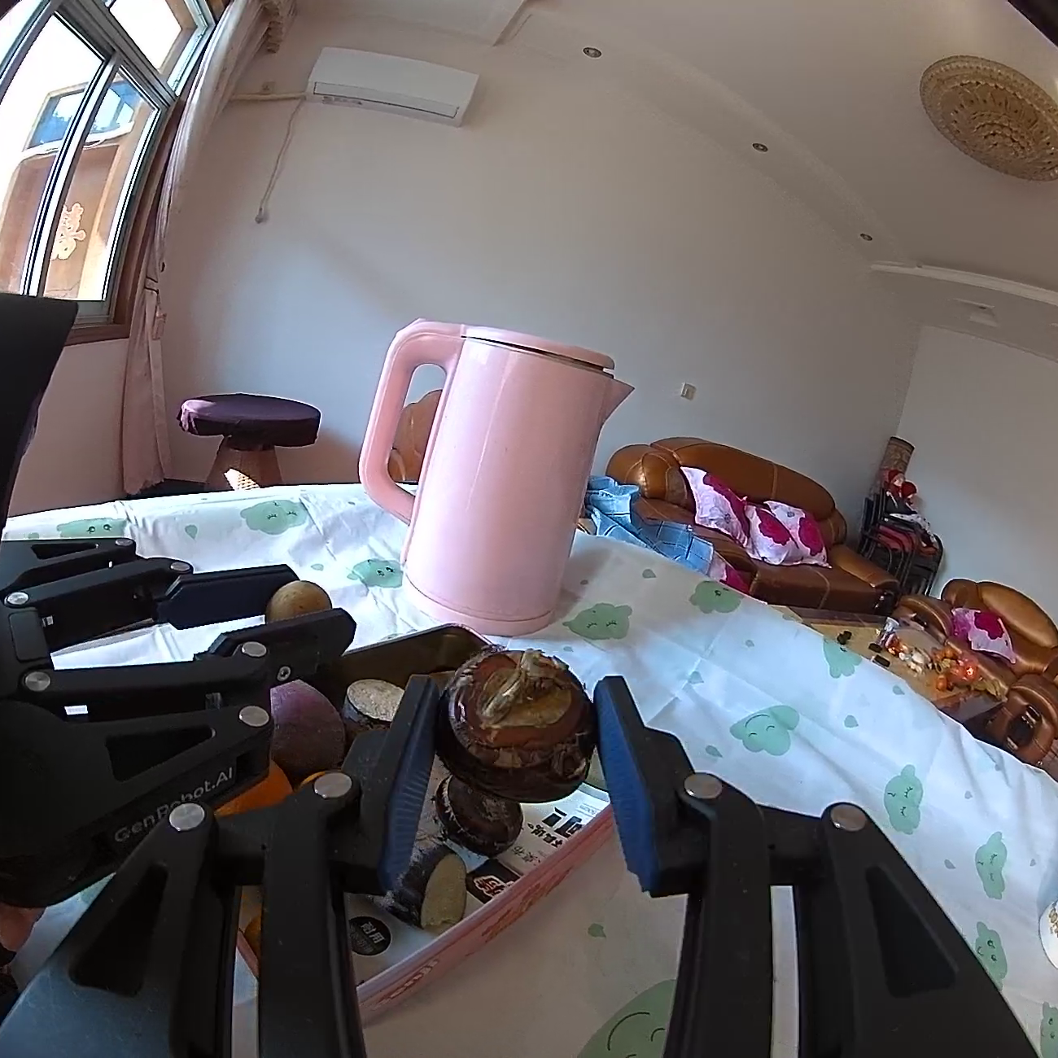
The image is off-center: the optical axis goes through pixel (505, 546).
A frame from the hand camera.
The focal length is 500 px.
From the gripper camera's point of view, where exactly is the pink kettle? Please answer with x, y, z in millimeters using the axes x right, y down, z forward. Answer: (7, -106, 340)
